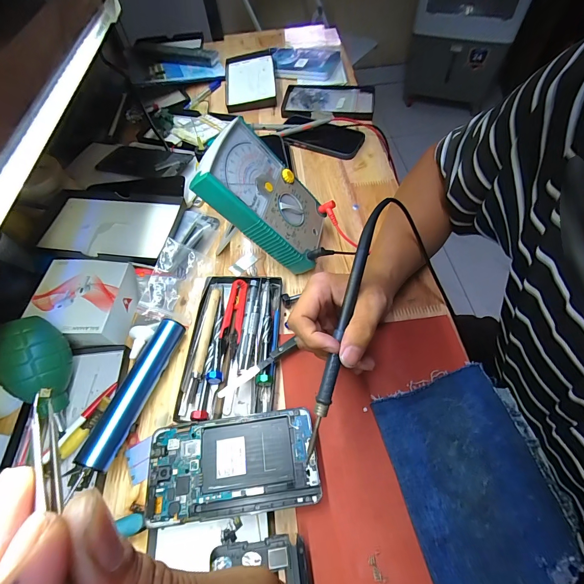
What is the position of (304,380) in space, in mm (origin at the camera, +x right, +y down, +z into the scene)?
(13, 94, 336)

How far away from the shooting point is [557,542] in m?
0.248

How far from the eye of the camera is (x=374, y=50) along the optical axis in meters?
1.507

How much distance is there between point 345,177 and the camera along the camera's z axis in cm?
51.0

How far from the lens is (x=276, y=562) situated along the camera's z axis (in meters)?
0.244

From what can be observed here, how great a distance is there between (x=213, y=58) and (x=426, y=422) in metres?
0.874

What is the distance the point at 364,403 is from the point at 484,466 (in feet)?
0.371

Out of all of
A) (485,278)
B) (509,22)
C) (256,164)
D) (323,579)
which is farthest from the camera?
(509,22)

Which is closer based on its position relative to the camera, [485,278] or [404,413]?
[404,413]

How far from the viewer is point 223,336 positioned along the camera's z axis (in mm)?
353

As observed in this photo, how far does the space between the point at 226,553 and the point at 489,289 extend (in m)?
1.299

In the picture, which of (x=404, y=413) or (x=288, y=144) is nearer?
(x=404, y=413)

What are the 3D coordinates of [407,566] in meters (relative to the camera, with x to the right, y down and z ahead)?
(0.091, 0.216, 0.248)

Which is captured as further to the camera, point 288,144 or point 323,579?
point 288,144

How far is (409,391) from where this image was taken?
31.7cm

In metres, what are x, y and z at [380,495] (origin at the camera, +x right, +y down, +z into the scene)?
(0.078, 0.178, 0.276)

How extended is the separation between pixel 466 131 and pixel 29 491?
17.05 inches

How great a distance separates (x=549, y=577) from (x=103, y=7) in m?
0.481

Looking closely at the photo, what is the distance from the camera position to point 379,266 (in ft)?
1.067

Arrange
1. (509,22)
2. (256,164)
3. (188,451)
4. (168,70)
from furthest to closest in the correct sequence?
(509,22)
(168,70)
(256,164)
(188,451)

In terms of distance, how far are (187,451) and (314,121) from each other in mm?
548

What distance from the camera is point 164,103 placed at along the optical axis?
2.275 feet

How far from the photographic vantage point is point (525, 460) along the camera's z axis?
281 mm
